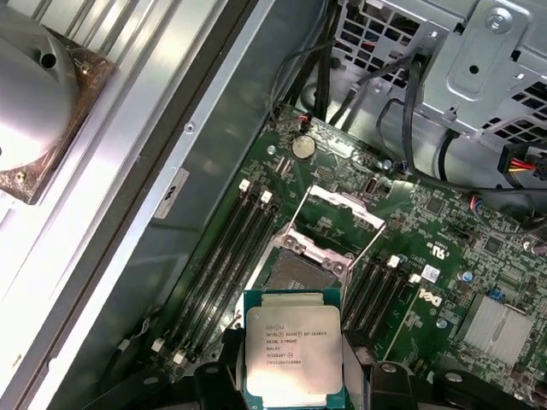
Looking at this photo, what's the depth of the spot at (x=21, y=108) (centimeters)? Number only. 27.6
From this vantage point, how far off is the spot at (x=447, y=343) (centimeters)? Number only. 27.9
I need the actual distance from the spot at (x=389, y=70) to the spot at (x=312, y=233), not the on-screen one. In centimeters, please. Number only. 15.2
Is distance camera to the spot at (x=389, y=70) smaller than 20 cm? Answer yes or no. no
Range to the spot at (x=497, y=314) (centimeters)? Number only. 26.8
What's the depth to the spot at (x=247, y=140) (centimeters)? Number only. 28.2
